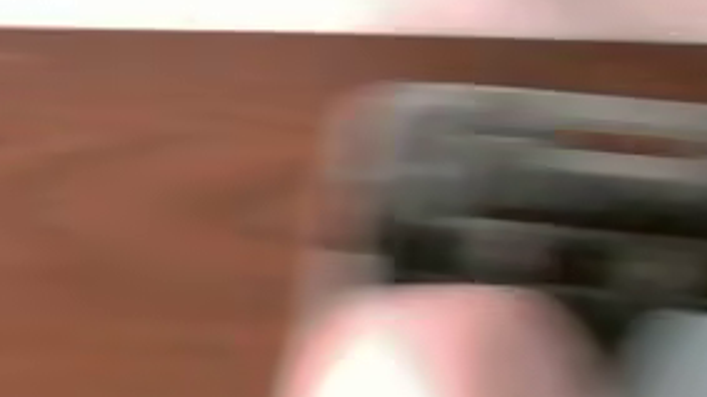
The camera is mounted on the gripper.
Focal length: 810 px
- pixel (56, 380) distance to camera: 367mm
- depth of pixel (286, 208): 395mm
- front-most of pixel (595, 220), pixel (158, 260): pixel (595, 220)
